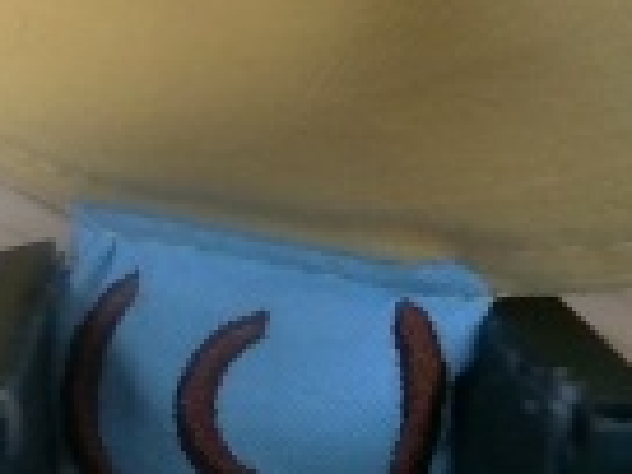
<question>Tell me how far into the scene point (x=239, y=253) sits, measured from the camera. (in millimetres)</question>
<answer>82</answer>
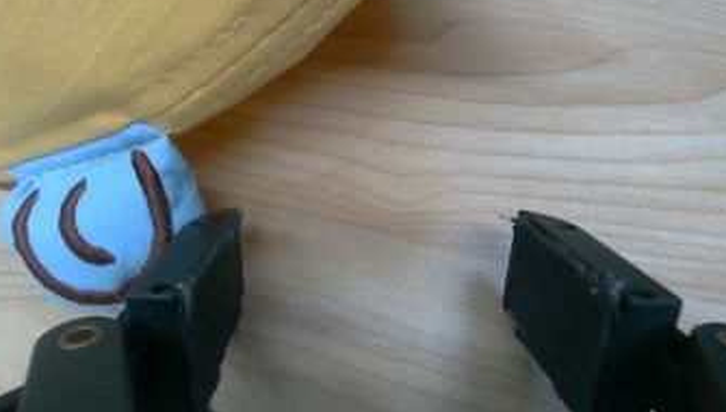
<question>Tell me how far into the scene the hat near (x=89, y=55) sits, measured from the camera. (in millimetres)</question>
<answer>75</answer>
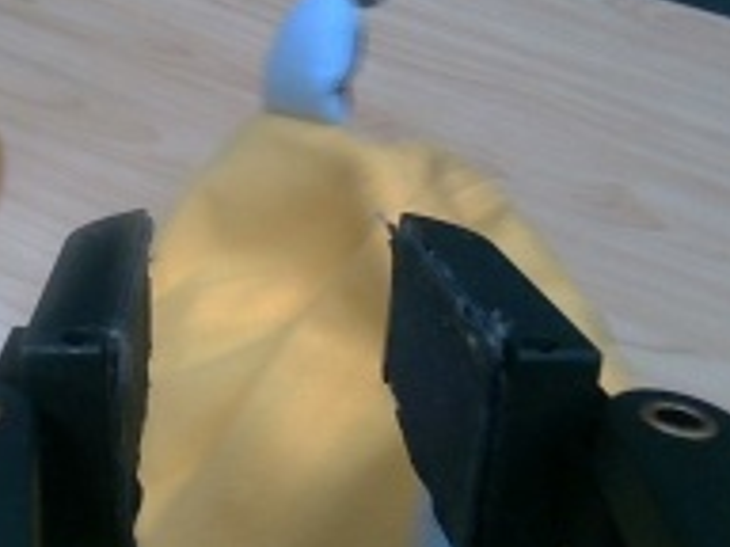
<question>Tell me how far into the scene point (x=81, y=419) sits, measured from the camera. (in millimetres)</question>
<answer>70</answer>
